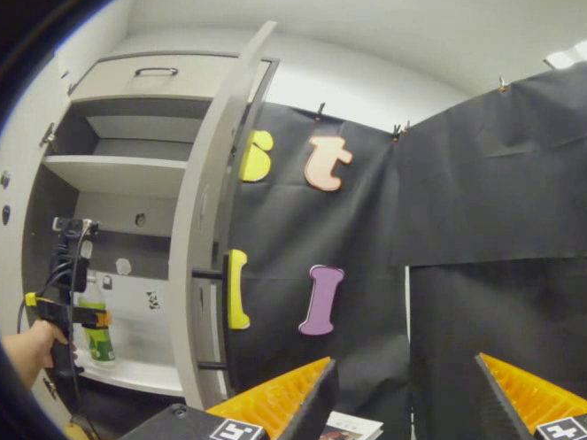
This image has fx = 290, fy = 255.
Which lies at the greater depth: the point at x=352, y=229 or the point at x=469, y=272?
Probably the point at x=352, y=229.
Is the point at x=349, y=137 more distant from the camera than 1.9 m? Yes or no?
No
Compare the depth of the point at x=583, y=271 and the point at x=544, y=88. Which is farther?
My answer is the point at x=544, y=88.
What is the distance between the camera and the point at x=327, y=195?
It's 1.132 m away.
